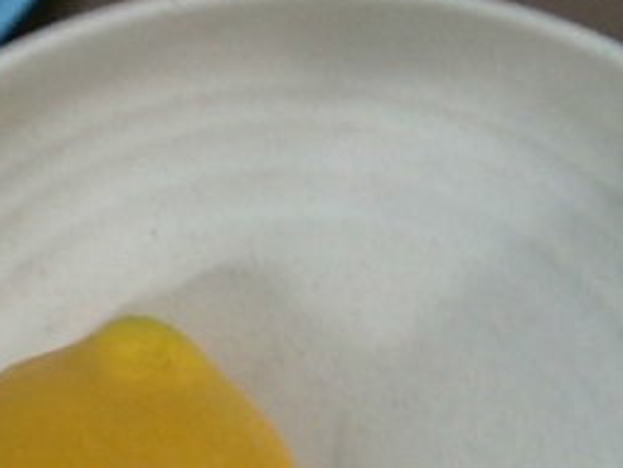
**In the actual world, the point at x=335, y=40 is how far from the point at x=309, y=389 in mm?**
My estimate is 65 millimetres.

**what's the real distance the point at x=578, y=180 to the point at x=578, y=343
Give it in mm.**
Best guess: 31 millimetres.

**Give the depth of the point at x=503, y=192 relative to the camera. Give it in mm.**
It's 170 millimetres away.

